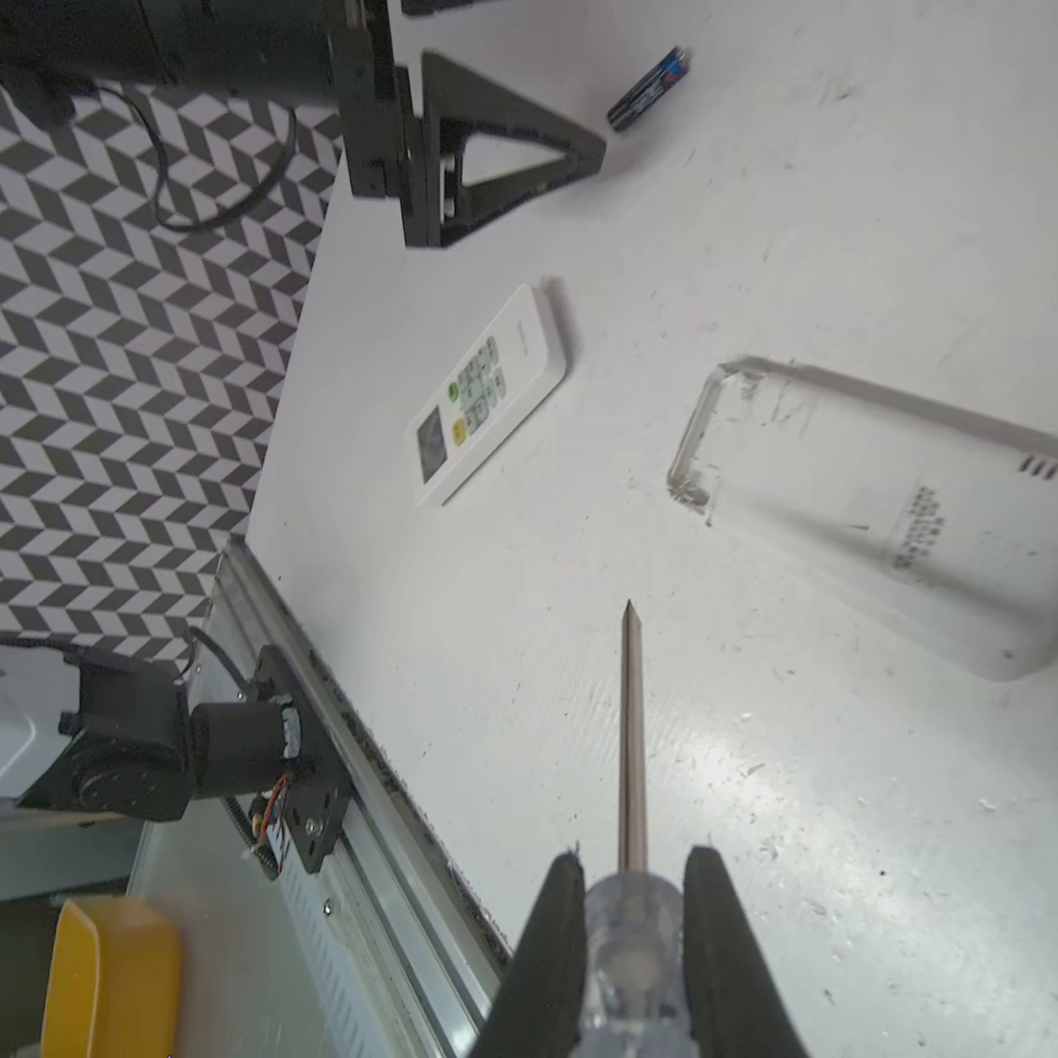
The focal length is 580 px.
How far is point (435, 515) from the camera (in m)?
0.356
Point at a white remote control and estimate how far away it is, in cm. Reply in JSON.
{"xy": [513, 368], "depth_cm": 29.5}
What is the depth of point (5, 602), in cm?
57.2
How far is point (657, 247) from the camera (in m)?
0.260
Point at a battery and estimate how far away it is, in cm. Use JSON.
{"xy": [672, 68], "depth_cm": 26.0}
